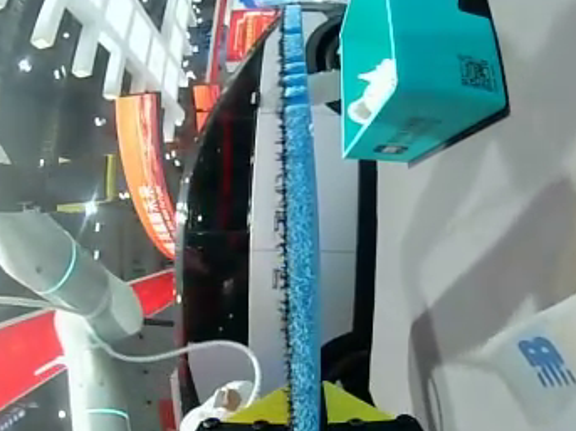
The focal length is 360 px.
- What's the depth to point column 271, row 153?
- About 268.7 centimetres
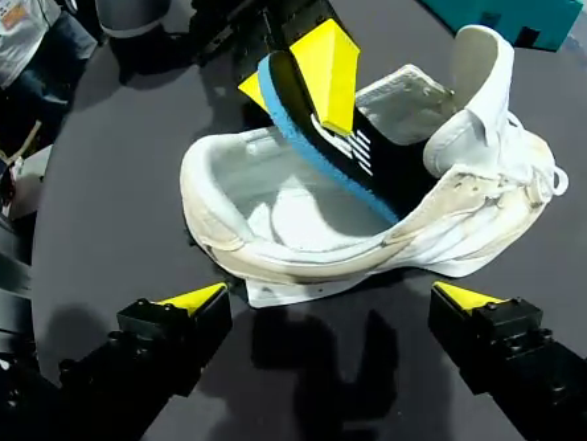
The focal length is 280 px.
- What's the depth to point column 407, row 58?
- About 28.2 centimetres
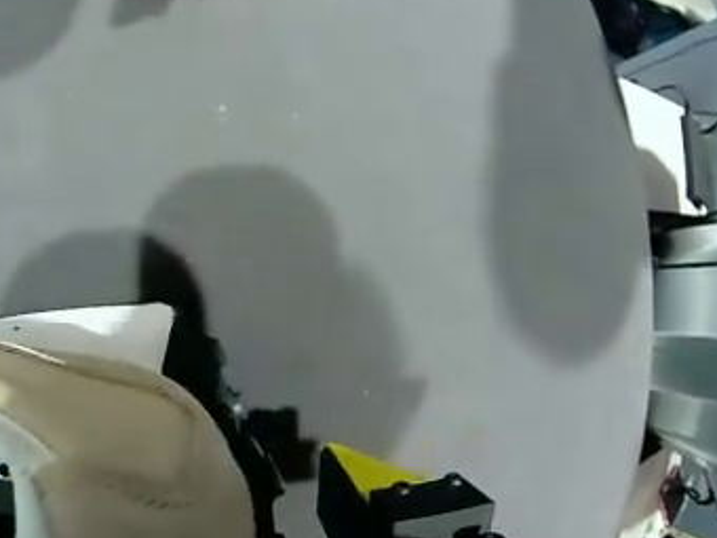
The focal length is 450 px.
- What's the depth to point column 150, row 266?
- About 14.0 centimetres
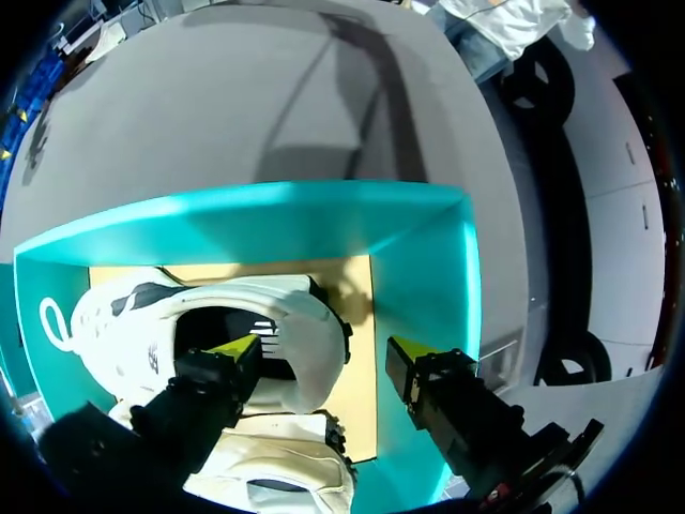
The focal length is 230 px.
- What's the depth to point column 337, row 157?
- About 22.8 centimetres
